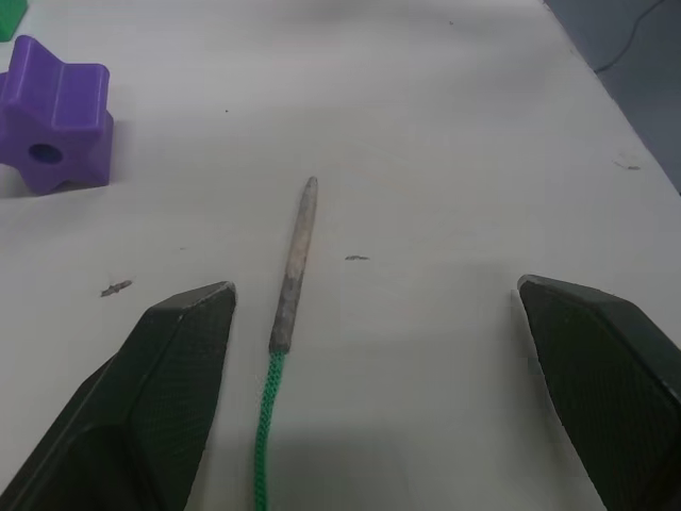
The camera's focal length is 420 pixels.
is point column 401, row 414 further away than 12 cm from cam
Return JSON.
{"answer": false}
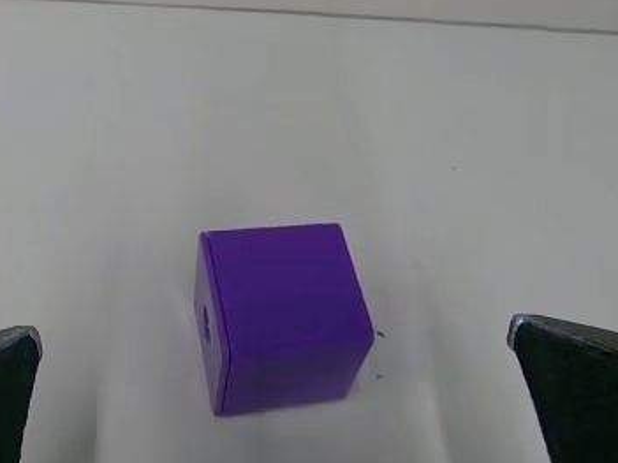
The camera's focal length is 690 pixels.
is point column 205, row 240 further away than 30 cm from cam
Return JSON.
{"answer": false}
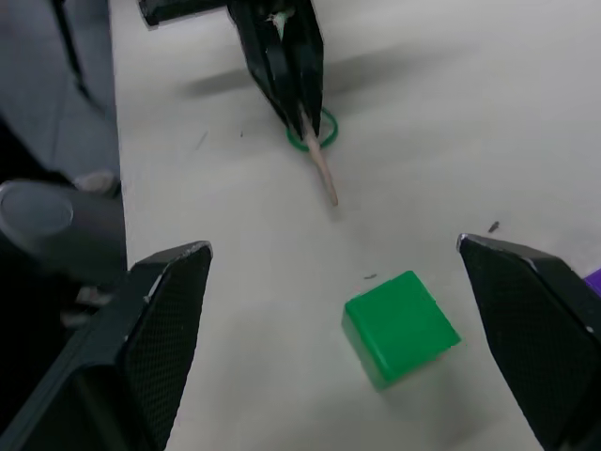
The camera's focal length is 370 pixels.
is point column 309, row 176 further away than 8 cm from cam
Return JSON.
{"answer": true}
